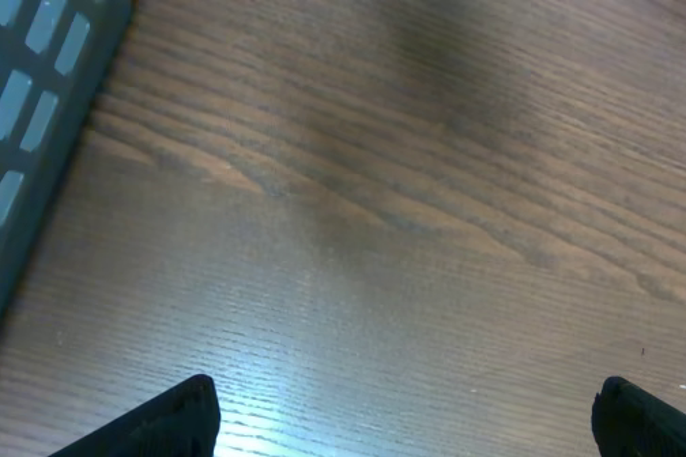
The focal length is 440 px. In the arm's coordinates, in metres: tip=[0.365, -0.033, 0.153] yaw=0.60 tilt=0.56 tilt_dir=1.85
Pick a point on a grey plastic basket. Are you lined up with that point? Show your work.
Grey plastic basket: at (41, 42)
Spot straight below the gripper: (347, 323)
Error right in the picture ~ -0.124 m
Error up in the picture ~ 0.115 m
Picture right, in the arm's axes = (cos(yaw), sin(yaw)) = (cos(0.60), sin(0.60)) = (0.825, 0.565)
Picture up, in the arm's axes = (-sin(yaw), cos(yaw)) = (-0.565, 0.825)
Move = error right * picture right + error up * picture up = -0.124 * (0.825, 0.565) + 0.115 * (-0.565, 0.825) = (-0.167, 0.025) m
New position = tip + move = (0.365, -0.033) + (-0.167, 0.025) = (0.198, -0.008) m
Length of the move = sqrt((-0.167)**2 + 0.025**2) = 0.169 m
Lined up (within 0.02 m)? 0.169 >= 0.02, so no
